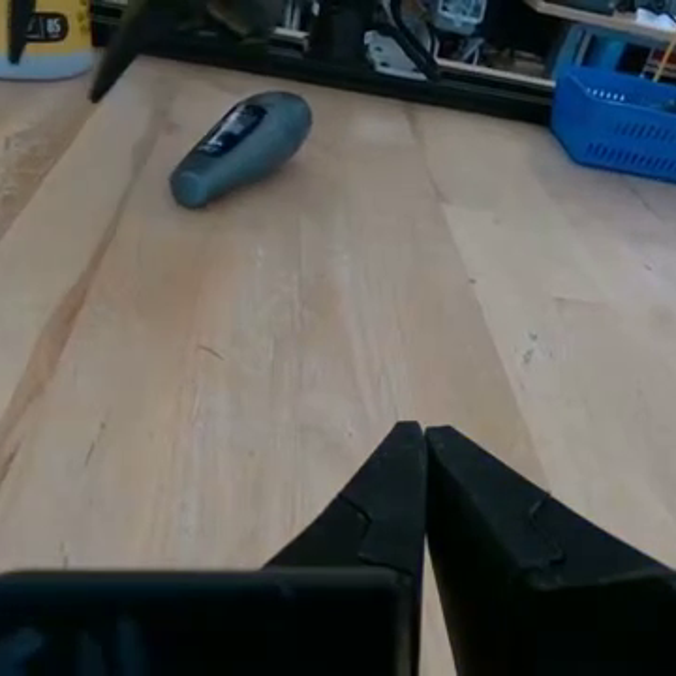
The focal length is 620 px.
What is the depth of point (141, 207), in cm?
33.1
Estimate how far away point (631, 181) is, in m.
0.521
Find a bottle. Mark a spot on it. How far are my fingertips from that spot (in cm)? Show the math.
Where the fingertips would meet: pixel (418, 448), depth ≈ 10.9 cm
Bottle: pixel (239, 147), depth ≈ 35.1 cm
Forward = object depth − fingertip depth = 35.1 − 10.9 = 24.2 cm
Right of the fingertips ≈ -7.9 cm
Down from the fingertips ≈ -13.1 cm
Distance = √(forward² + right² + down²) = √(24.2² + (-7.9)² + (-13.1)²) = 28.6 cm
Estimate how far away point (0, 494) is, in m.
0.186
